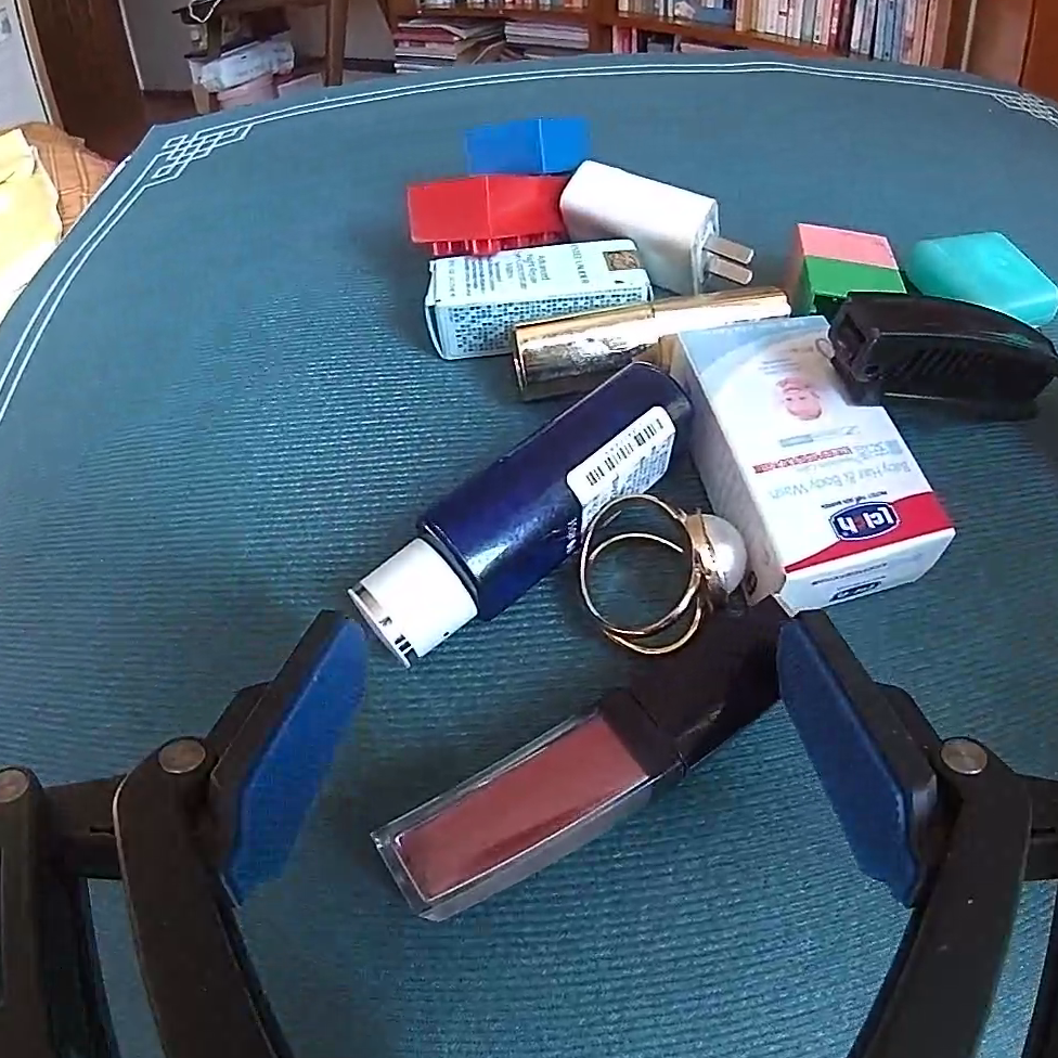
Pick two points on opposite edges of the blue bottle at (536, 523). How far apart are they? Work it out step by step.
Real size ≈ 2.6 cm
Opposite edges: (490, 464), (565, 559)
Apparent size = √((565 − 490)² + (559 − 464)²) = 121 px
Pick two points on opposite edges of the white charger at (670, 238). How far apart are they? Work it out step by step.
Real size ≈ 6.4 cm
Opposite edges: (560, 202), (750, 264)
Apparent size = √((750 − 560)² + (264 − 202)²) = 200 px
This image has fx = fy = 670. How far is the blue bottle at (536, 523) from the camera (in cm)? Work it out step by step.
Distance = focal length × real size / apparent size = 670 × 2.6 / 121 = 14.4 cm
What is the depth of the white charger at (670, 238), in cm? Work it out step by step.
Distance = focal length × real size / apparent size = 670 × 6.4 / 200 = 21.4 cm
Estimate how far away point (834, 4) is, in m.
1.025
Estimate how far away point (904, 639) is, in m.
0.138
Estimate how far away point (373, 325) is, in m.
0.219
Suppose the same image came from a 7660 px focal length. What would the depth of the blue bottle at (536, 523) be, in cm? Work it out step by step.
Distance = focal length × real size / apparent size = 7660 × 2.6 / 121 = 164.6 cm
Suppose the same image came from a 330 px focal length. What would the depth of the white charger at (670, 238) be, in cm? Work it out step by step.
Distance = focal length × real size / apparent size = 330 × 6.4 / 200 = 10.6 cm
